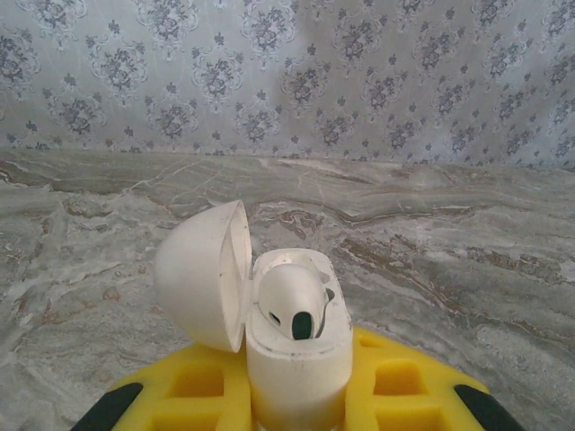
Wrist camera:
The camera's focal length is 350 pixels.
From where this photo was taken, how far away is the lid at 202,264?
~0.062 metres
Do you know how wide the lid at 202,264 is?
~0.018 metres
